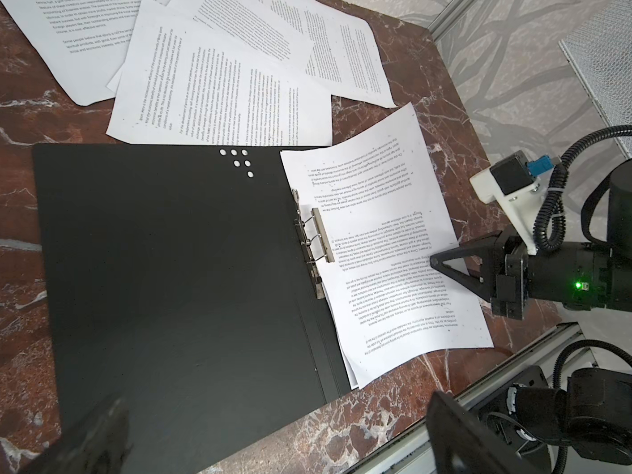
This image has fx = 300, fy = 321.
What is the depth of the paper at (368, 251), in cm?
40.3
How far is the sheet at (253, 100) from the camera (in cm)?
41.5
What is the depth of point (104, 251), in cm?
28.3
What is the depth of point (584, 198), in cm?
59.2
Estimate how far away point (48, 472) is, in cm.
6.4
